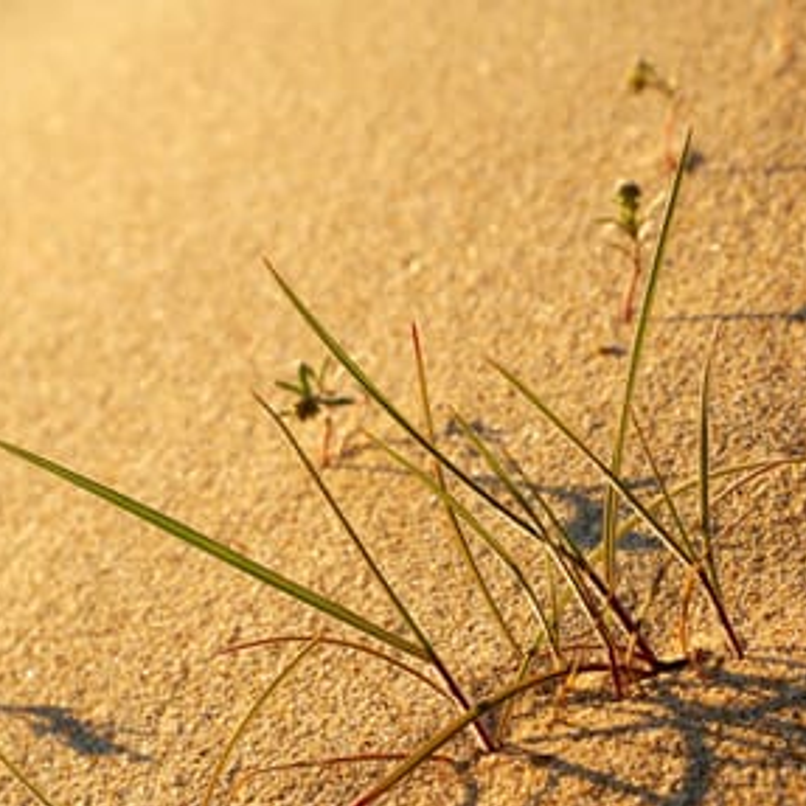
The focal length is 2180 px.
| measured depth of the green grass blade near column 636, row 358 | 53 cm. |
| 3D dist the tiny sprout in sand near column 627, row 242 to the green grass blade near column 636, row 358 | 18 cm. |
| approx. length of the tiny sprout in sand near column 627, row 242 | 4 cm. |
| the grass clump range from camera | 62 cm. |
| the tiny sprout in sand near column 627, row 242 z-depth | 70 cm. |
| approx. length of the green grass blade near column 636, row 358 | 11 cm. |
